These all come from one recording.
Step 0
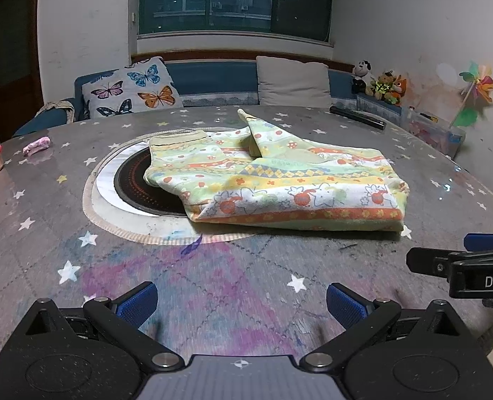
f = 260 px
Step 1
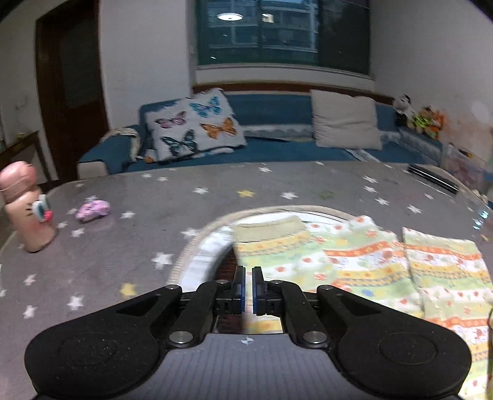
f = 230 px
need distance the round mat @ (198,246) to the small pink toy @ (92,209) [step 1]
about 21 cm
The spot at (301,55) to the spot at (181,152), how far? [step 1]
about 187 cm
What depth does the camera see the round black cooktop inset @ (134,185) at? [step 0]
about 31 cm
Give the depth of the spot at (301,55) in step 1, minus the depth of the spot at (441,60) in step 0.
80 cm
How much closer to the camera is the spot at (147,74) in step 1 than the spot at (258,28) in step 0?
87 cm
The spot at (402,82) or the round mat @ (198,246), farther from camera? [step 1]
the spot at (402,82)
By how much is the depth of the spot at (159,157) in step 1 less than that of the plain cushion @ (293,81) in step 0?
47 cm
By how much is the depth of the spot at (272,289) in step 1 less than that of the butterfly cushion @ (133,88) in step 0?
135 cm
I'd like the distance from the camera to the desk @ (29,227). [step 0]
about 22 cm
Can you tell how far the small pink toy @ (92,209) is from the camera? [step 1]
about 33 cm
